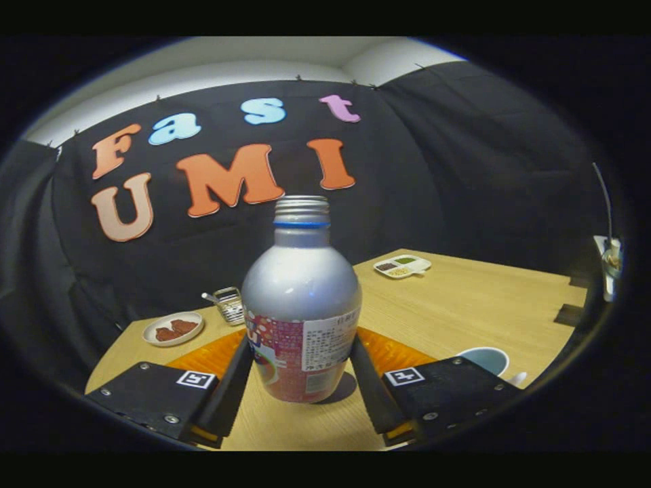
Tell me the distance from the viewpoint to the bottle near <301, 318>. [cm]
9.3 cm
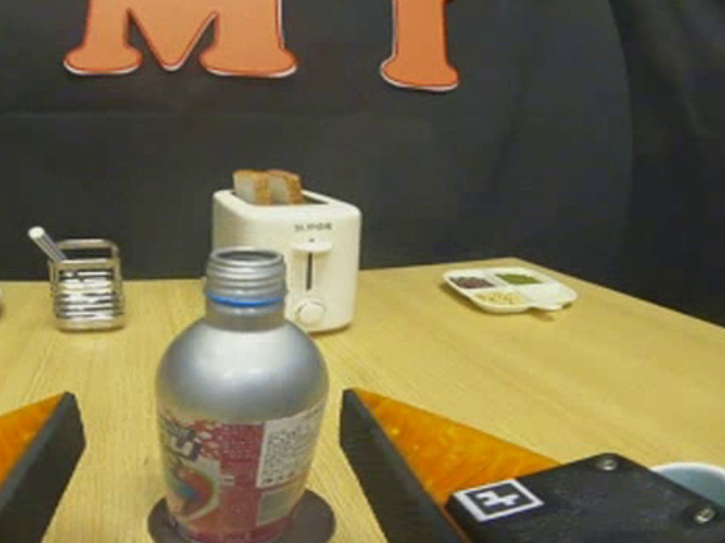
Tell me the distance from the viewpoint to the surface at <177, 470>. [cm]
17.0 cm
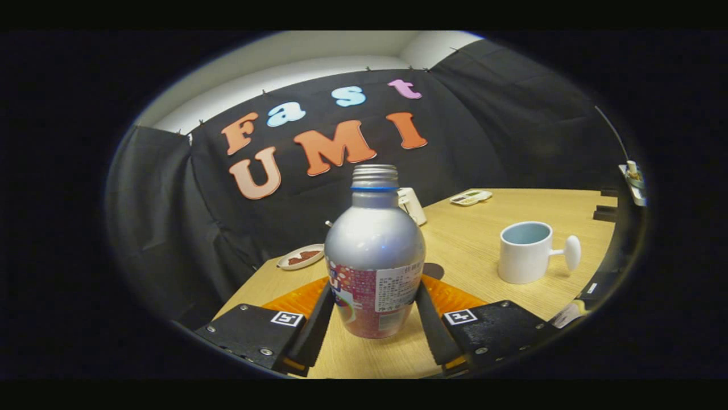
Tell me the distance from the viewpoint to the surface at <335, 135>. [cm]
72.6 cm
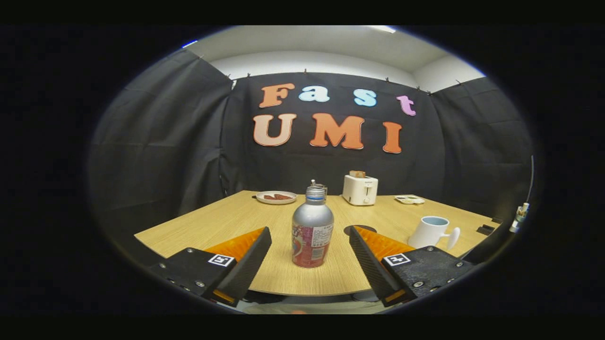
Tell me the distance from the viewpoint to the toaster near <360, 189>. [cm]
63.2 cm
